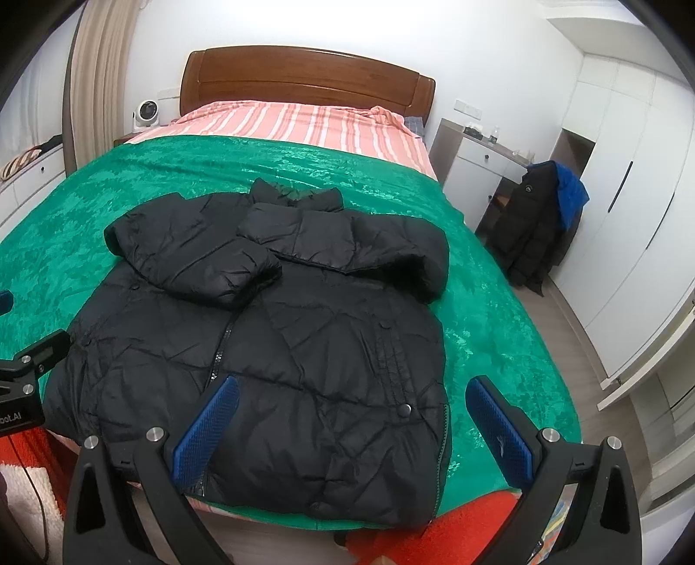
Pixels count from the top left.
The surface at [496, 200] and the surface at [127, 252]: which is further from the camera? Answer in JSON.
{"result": "surface at [496, 200]"}

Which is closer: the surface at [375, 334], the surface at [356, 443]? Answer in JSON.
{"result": "surface at [356, 443]"}

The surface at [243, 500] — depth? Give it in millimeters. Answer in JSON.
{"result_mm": 179}

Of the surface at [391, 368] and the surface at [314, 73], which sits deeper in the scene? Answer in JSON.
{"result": "surface at [314, 73]"}

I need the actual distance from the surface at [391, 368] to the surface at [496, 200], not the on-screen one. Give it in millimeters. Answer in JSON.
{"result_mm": 1932}

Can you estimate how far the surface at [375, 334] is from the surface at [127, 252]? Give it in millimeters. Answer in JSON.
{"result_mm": 408}

